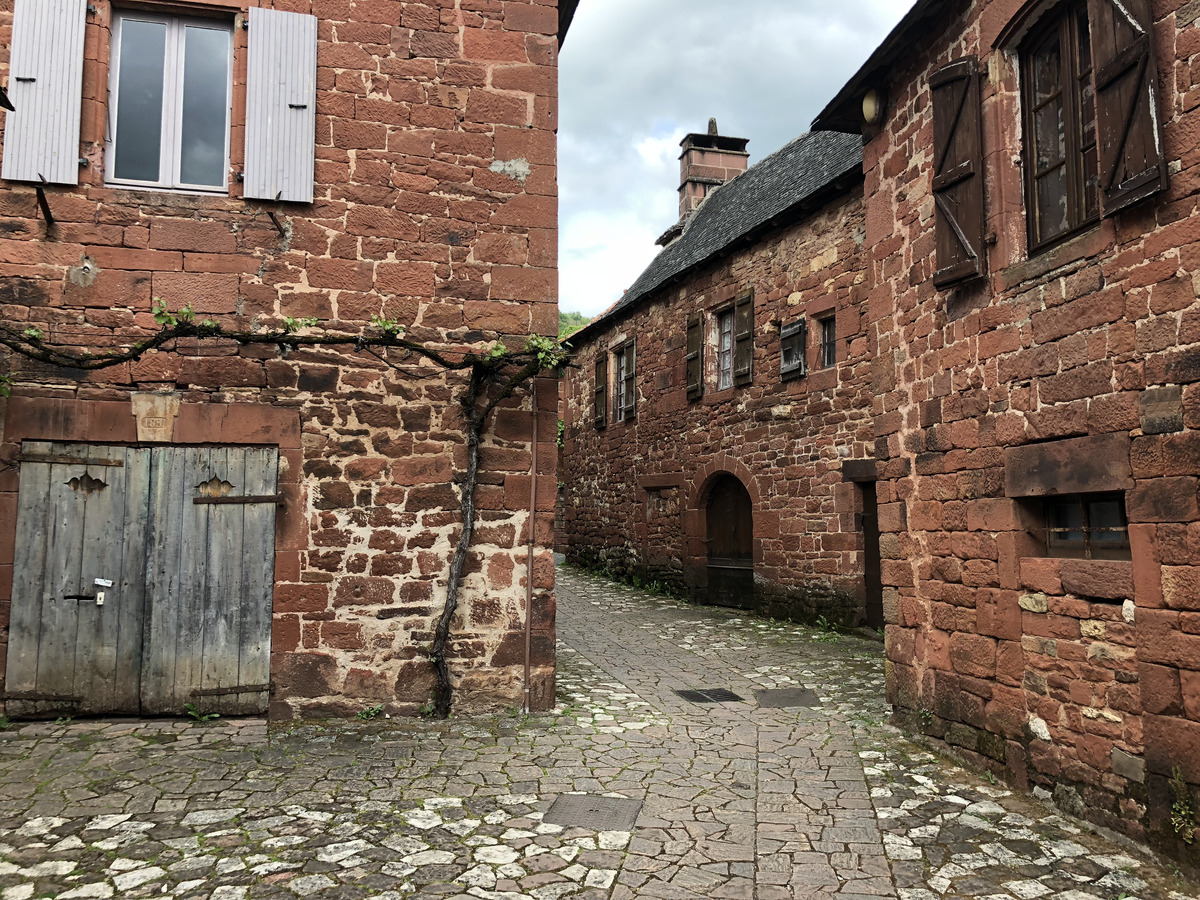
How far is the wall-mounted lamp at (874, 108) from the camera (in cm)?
646.1
